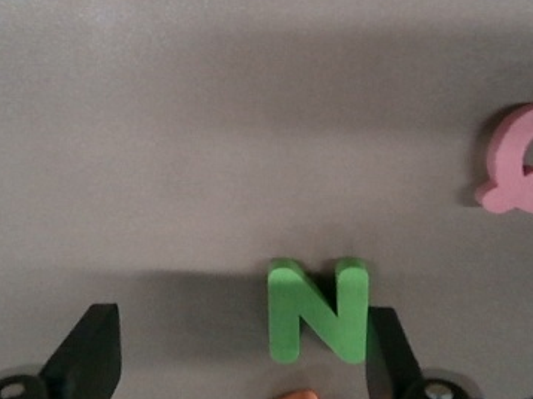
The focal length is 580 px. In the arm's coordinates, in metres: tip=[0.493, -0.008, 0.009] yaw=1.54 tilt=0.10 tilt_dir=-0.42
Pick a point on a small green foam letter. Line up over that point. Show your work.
Small green foam letter: at (297, 301)
Going straight down, the gripper lands at: (246, 320)
Error right in the picture ≈ 0.016 m
Error up in the picture ≈ 0.011 m
Picture right, in the arm's axes = (cos(yaw), sin(yaw)) = (cos(1.54), sin(1.54)) = (0.031, 1.000)
Picture up, in the arm's axes = (-sin(yaw), cos(yaw)) = (-1.000, 0.031)
Move = error right × picture right + error up × picture up = 0.016 × (0.031, 1.000) + 0.011 × (-1.000, 0.031) = (-0.011, 0.016) m
Target = tip + move = (0.493, -0.008) + (-0.011, 0.016) = (0.482, 0.008) m
Length of the move = √((-0.011)² + 0.016²) = 0.019 m
Lined up already (within 0.02 m)? 0.019 < 0.02, so yes
